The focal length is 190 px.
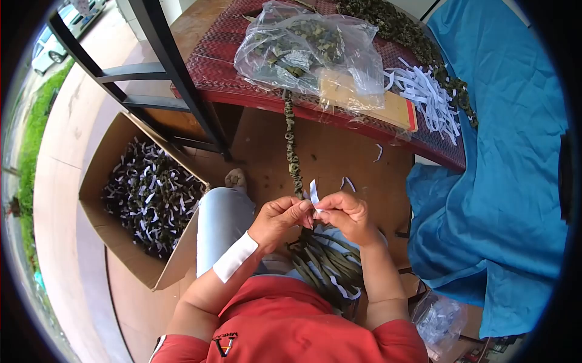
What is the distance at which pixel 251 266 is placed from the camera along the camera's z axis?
0.285 m

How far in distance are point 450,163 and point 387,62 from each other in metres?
0.347

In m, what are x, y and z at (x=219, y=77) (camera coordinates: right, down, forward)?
(-0.141, -0.206, 0.327)

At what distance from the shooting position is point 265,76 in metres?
0.333

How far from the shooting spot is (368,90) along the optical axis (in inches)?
12.08

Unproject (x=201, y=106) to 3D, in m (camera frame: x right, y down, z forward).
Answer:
(-0.196, -0.162, 0.370)

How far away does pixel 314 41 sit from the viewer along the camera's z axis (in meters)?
0.369

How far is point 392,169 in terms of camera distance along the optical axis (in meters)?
0.916

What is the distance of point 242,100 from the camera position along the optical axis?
34.7cm

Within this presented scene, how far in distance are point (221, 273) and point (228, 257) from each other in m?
0.031

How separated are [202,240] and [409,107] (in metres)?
0.594

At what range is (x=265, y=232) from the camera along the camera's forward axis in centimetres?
27.5

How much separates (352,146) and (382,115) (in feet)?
1.856

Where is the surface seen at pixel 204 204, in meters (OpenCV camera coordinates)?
(-0.191, 0.062, 0.394)

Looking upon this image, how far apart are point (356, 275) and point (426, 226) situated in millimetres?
437

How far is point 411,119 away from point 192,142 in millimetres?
778

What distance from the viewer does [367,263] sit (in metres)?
0.296

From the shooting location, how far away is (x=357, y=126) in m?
0.365
